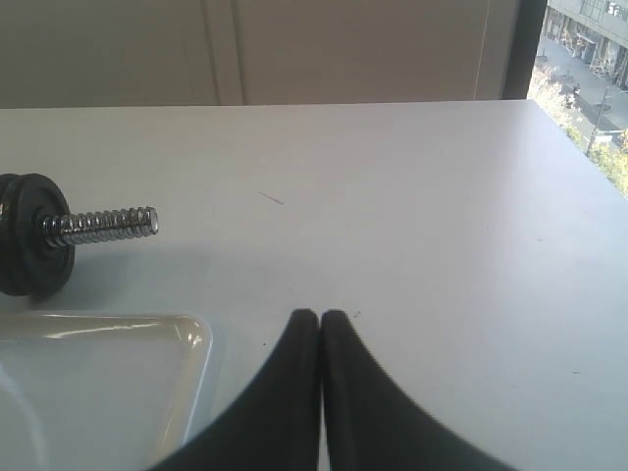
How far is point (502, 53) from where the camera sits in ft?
2.90

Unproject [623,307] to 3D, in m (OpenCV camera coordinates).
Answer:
(0.220, 0.066, 0.346)

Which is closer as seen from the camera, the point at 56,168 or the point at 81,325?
the point at 81,325

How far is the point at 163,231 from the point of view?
0.43 metres

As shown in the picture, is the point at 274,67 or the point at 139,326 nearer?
the point at 139,326

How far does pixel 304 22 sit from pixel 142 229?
0.62 metres

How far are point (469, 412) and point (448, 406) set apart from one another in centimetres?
1.1

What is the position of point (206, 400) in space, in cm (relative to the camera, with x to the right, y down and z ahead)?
(-6.3, 11.0, 28.7)

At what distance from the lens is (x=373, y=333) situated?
32.9 cm

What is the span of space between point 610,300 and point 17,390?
399mm

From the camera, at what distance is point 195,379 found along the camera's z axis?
0.981 ft

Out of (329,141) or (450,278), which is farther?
(329,141)

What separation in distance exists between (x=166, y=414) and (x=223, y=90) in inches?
28.64

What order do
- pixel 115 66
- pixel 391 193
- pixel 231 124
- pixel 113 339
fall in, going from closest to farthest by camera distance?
pixel 113 339 < pixel 391 193 < pixel 231 124 < pixel 115 66

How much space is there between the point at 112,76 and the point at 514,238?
76.7 centimetres

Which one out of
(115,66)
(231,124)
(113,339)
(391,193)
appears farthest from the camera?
(115,66)

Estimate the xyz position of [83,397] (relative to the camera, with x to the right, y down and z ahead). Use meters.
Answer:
(-0.135, 0.108, 0.288)

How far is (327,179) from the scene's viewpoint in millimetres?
512

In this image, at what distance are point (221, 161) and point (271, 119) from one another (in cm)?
13.2

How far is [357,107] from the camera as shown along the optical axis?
0.68 m

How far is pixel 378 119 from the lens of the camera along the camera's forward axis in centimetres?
64.6

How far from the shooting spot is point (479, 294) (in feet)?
1.18

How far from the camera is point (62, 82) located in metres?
0.90
